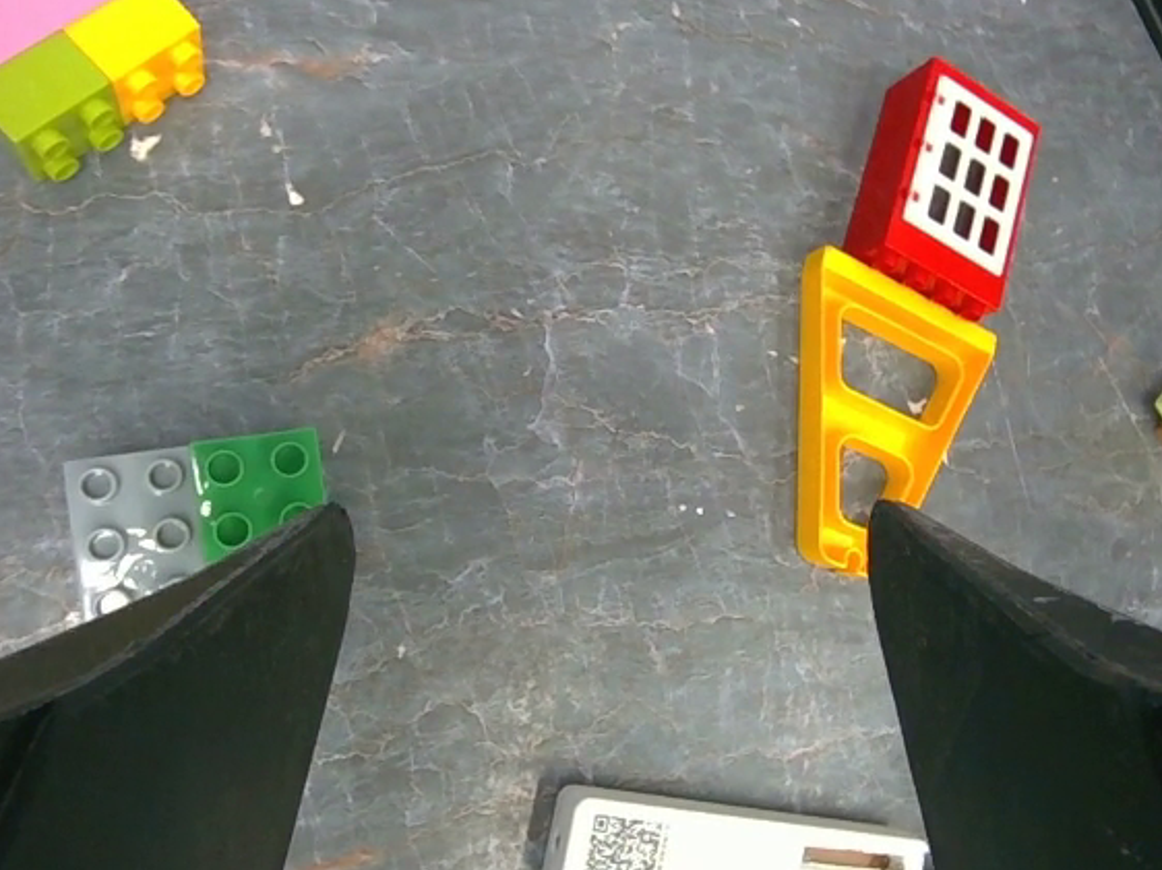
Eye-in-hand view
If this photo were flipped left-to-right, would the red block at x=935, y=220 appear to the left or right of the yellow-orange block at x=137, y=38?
left
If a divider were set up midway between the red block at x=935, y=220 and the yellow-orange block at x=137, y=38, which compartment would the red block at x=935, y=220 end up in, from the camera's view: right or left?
right
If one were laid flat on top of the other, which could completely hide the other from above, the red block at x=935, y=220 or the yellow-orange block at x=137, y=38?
the red block
